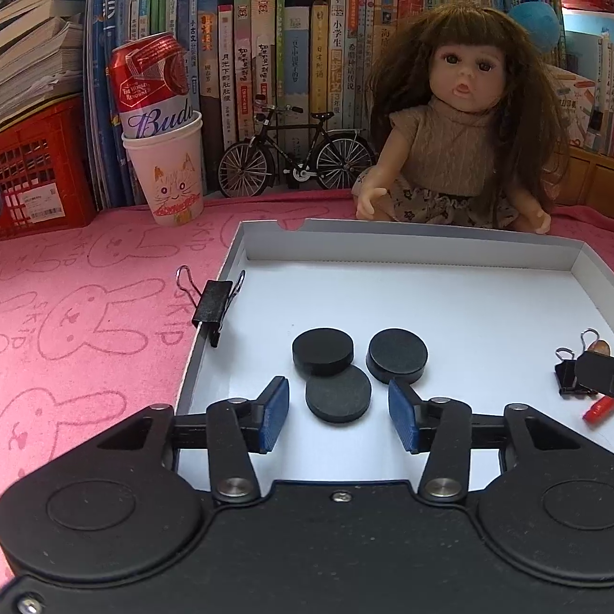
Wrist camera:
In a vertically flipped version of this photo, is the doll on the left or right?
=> Right
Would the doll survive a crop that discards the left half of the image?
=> Yes
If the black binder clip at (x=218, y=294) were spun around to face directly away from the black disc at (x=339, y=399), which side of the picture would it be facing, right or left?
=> Left
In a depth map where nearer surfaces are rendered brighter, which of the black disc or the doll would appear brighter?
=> The black disc
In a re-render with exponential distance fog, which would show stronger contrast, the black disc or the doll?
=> The black disc
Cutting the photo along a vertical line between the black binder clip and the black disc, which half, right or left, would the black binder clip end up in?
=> Left
